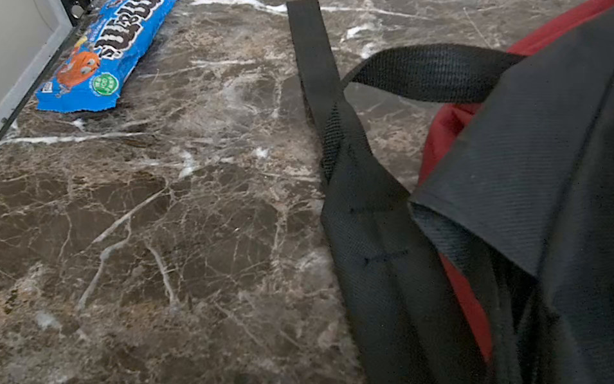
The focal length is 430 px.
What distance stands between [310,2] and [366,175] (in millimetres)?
190

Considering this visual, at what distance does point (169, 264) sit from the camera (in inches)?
8.24

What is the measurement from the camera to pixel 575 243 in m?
0.139

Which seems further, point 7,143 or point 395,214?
point 7,143

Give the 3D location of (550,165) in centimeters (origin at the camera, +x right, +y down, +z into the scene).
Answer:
(8.2, -0.8, 15.1)

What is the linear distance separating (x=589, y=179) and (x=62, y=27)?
1.488ft

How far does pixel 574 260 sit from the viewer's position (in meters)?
0.137

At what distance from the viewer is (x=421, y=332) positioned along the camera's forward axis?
179 mm

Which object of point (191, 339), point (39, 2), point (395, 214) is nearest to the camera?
point (191, 339)

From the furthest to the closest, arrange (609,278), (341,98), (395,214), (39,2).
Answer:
1. (39,2)
2. (341,98)
3. (395,214)
4. (609,278)

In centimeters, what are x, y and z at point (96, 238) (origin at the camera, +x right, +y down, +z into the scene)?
(-11.1, 2.3, 22.0)

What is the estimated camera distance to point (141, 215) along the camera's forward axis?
0.227m

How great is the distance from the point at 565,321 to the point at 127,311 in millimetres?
171

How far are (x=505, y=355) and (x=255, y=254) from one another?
4.69 inches

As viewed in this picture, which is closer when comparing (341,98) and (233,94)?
(341,98)

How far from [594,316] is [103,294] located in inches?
7.60

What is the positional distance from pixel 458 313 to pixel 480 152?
68 millimetres

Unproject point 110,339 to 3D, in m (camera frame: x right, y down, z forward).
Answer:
(-0.087, 0.061, 0.187)

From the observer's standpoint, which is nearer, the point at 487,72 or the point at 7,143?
the point at 487,72

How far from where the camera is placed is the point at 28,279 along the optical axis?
20.6cm

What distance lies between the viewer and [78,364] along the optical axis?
18.1 cm

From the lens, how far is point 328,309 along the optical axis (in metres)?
0.193

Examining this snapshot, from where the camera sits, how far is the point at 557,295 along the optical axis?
0.130m
